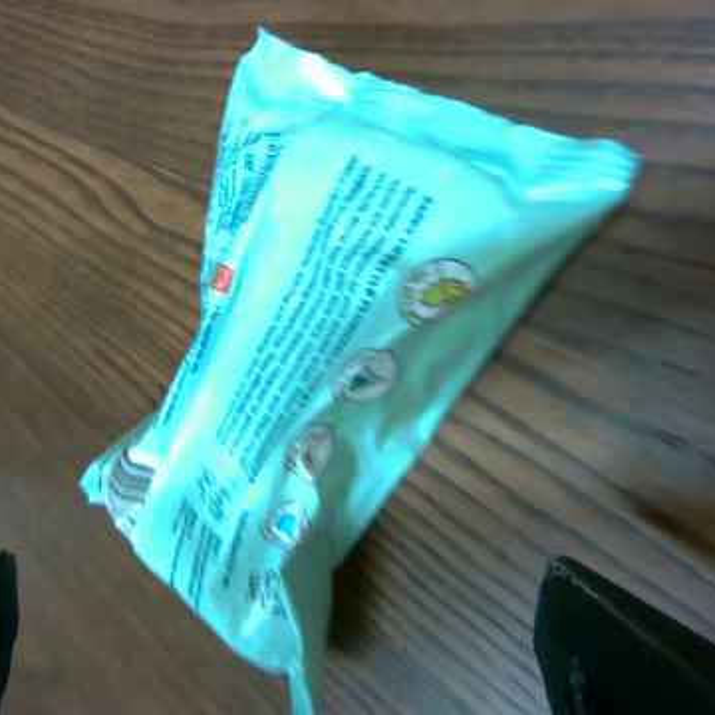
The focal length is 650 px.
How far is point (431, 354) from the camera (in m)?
0.122
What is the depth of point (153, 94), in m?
0.188
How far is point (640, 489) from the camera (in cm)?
11.3
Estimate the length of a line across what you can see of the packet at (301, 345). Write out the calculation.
True size ≈ 11.5 cm
Endpoints: (161, 577), (450, 100)
Size in the image = sqrt((450 - 161)^2 + (577 - 100)^2) = 558 px
